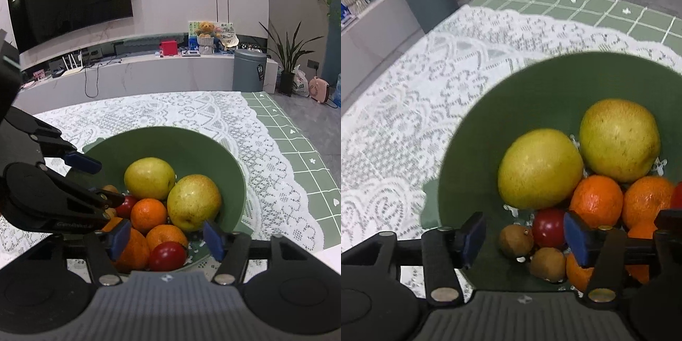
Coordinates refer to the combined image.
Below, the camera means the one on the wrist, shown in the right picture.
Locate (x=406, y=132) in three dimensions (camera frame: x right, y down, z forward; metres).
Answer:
(-0.137, -0.048, 0.328)

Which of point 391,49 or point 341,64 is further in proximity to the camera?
point 391,49

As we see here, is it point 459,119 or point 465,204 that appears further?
point 459,119

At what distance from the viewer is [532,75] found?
201mm

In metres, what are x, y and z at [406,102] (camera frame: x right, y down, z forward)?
(-0.154, -0.097, 0.361)

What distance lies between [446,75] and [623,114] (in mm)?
276

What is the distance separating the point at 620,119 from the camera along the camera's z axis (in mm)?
177

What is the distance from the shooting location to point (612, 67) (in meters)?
0.19

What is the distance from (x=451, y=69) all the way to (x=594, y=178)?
0.28 meters

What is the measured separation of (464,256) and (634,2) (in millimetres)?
1366

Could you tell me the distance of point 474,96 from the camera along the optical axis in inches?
12.70

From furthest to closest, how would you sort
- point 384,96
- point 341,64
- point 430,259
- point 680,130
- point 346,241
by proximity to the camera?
point 341,64 → point 384,96 → point 346,241 → point 680,130 → point 430,259

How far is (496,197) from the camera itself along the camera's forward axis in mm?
215

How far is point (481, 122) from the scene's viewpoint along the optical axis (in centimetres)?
19.7

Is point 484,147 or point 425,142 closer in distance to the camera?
point 484,147

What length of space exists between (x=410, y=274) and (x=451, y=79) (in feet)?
0.85

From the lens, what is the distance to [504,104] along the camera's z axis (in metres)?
0.20

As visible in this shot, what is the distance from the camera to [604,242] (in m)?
0.10

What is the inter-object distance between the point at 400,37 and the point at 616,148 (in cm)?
153.4

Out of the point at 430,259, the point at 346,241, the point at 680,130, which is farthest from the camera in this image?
the point at 346,241

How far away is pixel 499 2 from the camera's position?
0.44 m

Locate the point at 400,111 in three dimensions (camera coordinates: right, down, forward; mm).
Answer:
(-161, -83, 356)

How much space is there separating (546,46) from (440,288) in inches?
13.44
